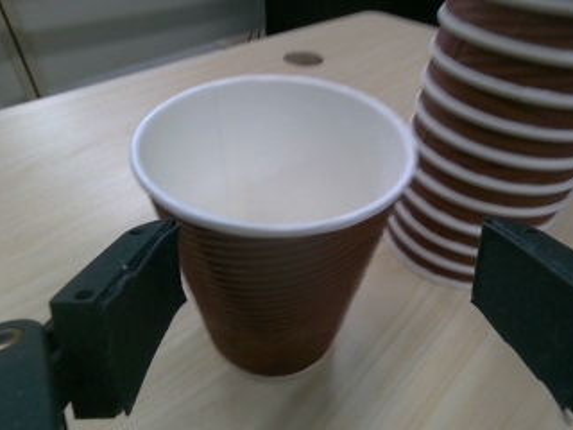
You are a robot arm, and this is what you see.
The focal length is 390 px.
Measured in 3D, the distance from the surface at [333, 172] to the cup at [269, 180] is 31 millimeters.
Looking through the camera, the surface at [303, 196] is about 183 millimeters away.
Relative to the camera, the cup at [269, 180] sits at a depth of 183 millimeters.
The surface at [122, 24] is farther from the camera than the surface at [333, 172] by 1099 millimeters.
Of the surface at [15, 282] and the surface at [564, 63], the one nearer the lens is the surface at [564, 63].
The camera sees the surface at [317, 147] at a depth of 174 millimeters.
